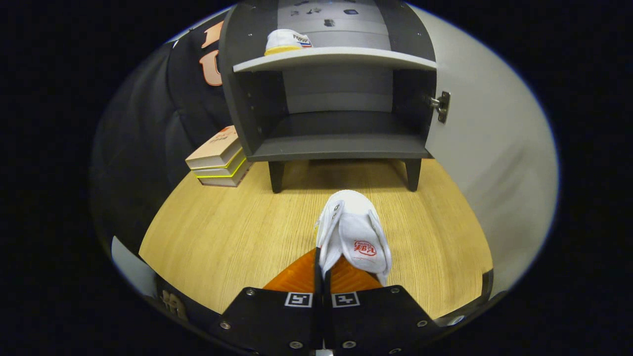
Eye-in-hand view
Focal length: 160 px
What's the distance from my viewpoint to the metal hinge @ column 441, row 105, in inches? 6.6 inches
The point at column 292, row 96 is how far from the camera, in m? 0.413 metres
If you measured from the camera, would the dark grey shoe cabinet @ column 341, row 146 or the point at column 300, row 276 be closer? the point at column 300, row 276
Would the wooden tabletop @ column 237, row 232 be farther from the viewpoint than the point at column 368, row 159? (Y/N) N
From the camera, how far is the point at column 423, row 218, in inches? 10.3 inches
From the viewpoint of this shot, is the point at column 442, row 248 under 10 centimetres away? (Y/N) N
